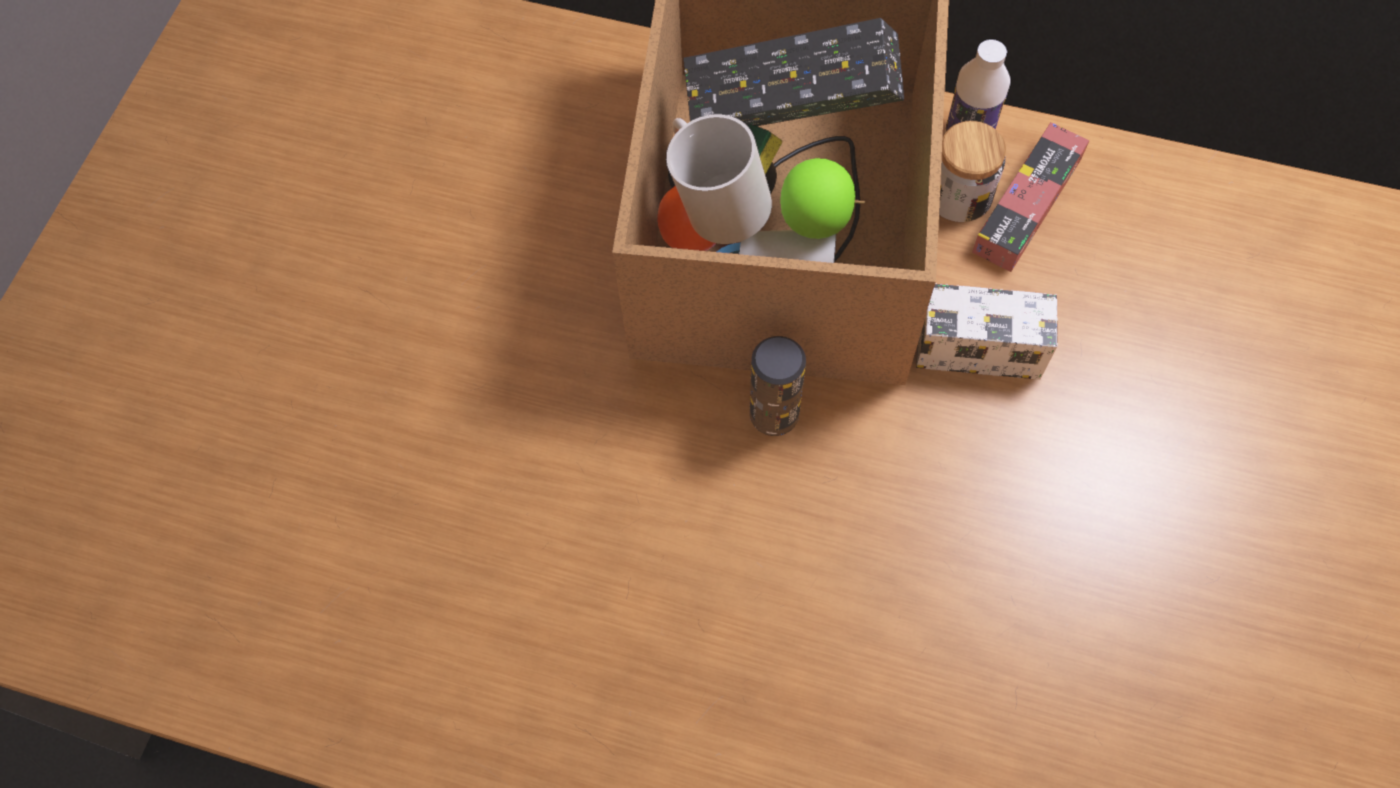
distance from camera to the surface at (122, 388) (m) = 1.4
sensor-to-surface at (719, 247) distance (m) = 1.4
the box at pixel (1030, 197) camera depth (m) = 1.4
the mug at pixel (714, 164) ↔ the jar at pixel (970, 170) distance (m) = 0.3
